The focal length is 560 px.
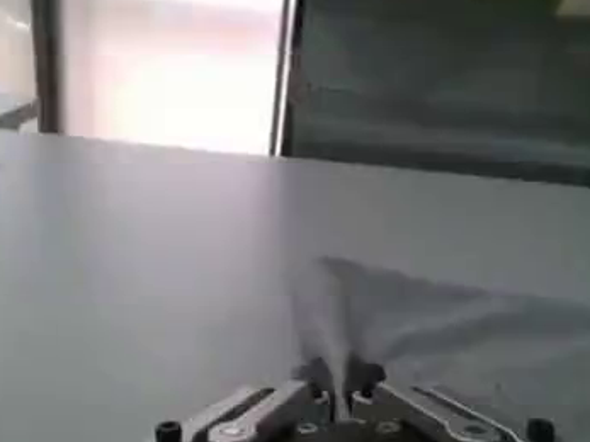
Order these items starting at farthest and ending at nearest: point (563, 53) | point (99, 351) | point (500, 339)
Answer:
point (563, 53) → point (500, 339) → point (99, 351)

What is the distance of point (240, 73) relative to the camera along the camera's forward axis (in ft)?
5.488

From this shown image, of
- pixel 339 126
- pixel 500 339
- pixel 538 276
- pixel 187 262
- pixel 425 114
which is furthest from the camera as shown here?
pixel 425 114

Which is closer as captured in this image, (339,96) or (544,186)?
(544,186)

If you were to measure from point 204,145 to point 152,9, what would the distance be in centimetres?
41.4

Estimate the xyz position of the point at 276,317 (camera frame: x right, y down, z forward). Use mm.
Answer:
(-10, 52, 300)

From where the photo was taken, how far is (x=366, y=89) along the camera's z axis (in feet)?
4.933

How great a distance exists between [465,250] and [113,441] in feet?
0.971

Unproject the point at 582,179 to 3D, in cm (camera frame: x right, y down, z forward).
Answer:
(81.2, -11.7, 156.9)

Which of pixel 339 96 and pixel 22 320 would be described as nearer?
pixel 22 320

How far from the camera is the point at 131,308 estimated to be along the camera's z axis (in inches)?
11.61

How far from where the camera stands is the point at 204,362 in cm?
25.6

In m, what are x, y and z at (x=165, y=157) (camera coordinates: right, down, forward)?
(-0.129, -0.064, 0.567)

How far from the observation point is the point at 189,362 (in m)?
0.255

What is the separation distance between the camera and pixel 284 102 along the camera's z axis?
3.404 feet

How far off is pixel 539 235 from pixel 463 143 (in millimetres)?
727

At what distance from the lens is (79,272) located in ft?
1.066

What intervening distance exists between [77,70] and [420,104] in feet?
3.323

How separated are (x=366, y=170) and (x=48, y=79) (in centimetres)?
140.1

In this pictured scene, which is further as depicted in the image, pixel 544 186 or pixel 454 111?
pixel 454 111

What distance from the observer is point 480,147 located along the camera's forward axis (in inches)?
46.06

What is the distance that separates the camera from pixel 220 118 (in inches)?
67.73

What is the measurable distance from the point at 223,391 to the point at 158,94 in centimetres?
158.1
